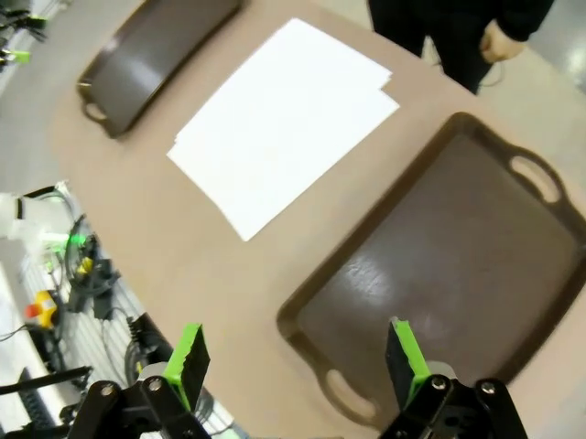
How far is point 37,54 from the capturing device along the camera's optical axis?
2.563 meters

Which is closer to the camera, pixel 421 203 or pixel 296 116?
pixel 421 203

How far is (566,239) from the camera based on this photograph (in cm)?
33.8

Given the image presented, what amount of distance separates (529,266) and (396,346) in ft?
1.156

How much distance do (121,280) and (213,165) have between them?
0.405 m

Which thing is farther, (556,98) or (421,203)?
(556,98)

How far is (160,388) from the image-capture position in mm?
87

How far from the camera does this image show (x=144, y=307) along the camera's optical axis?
510 millimetres

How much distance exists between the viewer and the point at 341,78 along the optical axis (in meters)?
0.465

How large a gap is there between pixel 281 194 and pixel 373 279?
17.3cm

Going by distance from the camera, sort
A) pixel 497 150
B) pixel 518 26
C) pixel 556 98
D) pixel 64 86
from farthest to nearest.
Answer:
pixel 64 86 → pixel 556 98 → pixel 518 26 → pixel 497 150

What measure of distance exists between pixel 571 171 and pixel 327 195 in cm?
135.4

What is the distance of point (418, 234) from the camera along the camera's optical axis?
1.316 feet

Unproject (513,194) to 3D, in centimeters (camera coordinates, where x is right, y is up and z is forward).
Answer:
(28.9, 4.8, 37.0)

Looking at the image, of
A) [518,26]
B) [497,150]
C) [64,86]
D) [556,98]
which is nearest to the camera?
[497,150]

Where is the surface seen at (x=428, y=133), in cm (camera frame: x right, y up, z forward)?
(18.4, 13.5, 41.8)

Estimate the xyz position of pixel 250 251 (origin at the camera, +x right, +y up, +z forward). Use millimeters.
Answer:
(-62, -30, 467)

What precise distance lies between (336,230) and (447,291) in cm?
16.5

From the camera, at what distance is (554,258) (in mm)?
341

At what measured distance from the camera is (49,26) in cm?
261.7

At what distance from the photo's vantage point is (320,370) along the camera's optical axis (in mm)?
393

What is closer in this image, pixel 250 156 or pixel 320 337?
pixel 320 337
